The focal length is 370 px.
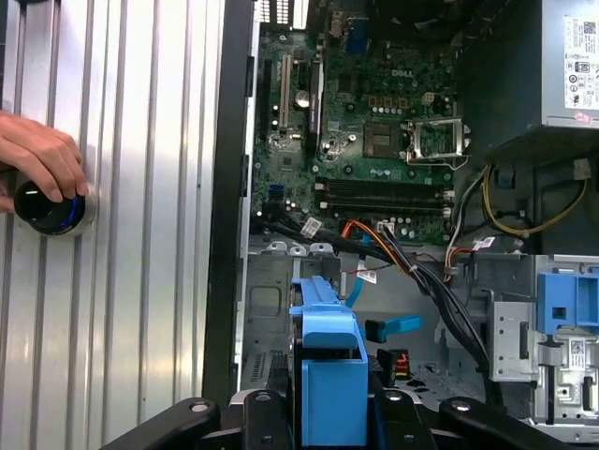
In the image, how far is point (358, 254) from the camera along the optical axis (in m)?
0.396

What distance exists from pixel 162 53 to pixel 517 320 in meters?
0.473

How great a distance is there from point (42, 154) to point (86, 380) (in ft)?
0.844

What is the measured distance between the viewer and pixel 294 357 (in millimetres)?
122

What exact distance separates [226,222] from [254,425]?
0.184m

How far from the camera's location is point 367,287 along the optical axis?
1.464 ft

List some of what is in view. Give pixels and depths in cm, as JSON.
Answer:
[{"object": "round black knob", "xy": [47, 207], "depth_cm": 38.7}]

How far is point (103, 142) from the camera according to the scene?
44.5 cm

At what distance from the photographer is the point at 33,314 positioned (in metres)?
0.427

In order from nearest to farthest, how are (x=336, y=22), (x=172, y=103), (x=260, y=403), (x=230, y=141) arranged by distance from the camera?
(x=260, y=403), (x=230, y=141), (x=336, y=22), (x=172, y=103)

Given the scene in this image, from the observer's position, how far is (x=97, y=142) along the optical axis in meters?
0.445

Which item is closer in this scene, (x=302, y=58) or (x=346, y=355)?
(x=346, y=355)

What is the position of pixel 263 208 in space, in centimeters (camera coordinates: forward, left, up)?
(41.6, 3.8, 2.3)

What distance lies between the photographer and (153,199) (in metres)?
0.443

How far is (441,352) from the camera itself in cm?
44.4

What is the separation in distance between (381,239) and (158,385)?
305 mm

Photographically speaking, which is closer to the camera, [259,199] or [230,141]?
[230,141]

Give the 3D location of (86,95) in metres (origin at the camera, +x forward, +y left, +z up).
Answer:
(0.447, 0.256, 0.163)
